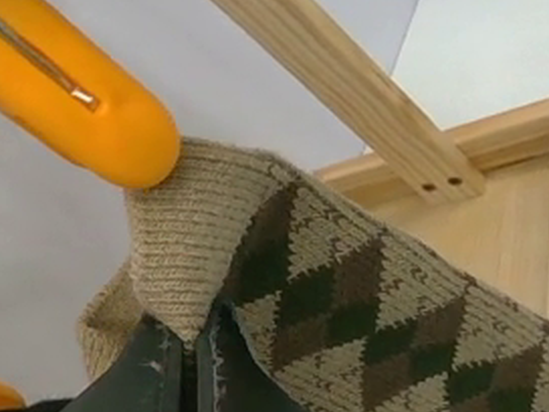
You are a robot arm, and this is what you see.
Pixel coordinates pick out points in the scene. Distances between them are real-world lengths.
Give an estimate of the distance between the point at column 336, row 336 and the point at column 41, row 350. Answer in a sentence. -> The point at column 336, row 336 and the point at column 41, row 350 are 40.2cm apart.
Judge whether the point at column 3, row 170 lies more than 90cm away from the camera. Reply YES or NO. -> NO
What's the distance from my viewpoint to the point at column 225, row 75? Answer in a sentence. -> Measured from the camera, the point at column 225, row 75 is 65.6cm away.
